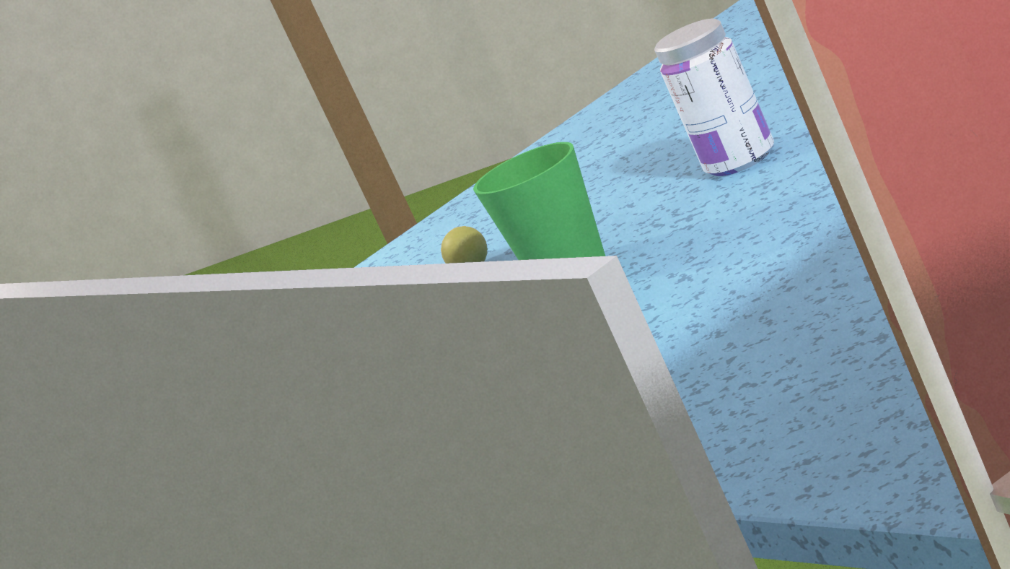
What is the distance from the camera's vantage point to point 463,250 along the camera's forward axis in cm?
206.8

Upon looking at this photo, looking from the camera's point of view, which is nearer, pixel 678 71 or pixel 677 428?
pixel 677 428

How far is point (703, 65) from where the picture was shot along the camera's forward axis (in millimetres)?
1991

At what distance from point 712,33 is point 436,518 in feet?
2.626

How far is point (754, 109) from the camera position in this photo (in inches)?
79.44

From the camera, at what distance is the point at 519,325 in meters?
1.140

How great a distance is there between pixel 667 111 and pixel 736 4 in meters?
0.307

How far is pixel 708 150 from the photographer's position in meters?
2.021

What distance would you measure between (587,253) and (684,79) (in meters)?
0.175

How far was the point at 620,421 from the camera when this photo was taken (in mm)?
1122

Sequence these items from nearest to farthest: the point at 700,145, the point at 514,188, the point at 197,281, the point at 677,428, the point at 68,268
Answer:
the point at 677,428, the point at 197,281, the point at 514,188, the point at 700,145, the point at 68,268

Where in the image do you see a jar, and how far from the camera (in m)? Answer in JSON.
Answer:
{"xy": [713, 97], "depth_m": 1.999}

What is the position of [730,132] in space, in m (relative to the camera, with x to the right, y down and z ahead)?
(0.185, -0.125, 2.009)

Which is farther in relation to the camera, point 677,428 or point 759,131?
point 759,131

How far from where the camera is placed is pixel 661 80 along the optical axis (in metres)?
2.400

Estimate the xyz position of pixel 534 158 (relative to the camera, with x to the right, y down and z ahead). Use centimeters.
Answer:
(2.4, -10.2, 198.0)

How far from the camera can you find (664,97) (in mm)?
2337

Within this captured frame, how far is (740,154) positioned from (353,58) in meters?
2.999
